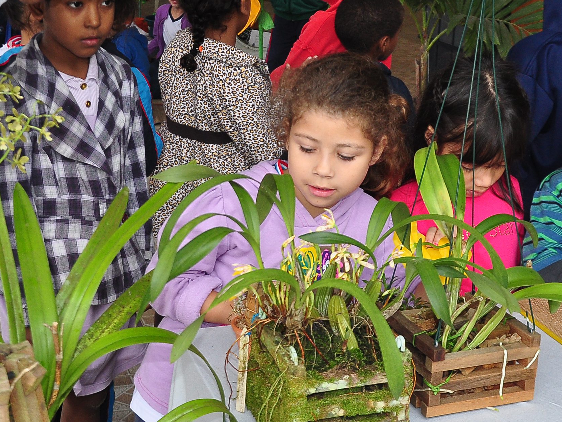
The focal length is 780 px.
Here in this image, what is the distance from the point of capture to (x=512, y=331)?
115 cm

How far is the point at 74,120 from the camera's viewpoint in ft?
5.37

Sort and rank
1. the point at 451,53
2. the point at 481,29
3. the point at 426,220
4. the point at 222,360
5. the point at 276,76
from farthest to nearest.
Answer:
1. the point at 451,53
2. the point at 276,76
3. the point at 426,220
4. the point at 222,360
5. the point at 481,29

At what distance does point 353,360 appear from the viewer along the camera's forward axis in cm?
99

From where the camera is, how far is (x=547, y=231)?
165 cm

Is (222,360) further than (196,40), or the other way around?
(196,40)

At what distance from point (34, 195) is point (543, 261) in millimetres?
1052

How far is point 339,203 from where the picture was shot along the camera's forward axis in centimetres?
154

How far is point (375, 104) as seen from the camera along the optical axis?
151cm

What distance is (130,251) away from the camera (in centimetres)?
175

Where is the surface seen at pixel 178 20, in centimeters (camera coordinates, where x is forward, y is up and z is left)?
(373, 93, 50)

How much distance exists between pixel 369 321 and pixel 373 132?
551 millimetres

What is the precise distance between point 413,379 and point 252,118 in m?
1.38

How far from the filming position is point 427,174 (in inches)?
48.0

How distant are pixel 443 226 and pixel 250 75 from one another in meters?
1.25

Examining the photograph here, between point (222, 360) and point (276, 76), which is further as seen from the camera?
point (276, 76)

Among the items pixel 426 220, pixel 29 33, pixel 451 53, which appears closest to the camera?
pixel 426 220

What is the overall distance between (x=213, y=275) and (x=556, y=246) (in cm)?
71

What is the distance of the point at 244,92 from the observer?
229 cm

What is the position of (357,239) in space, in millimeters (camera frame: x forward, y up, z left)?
(1521, -54, -148)

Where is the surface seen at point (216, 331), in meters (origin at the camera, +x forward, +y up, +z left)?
(1.27, -0.19, 0.10)

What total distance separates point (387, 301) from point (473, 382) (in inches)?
6.1
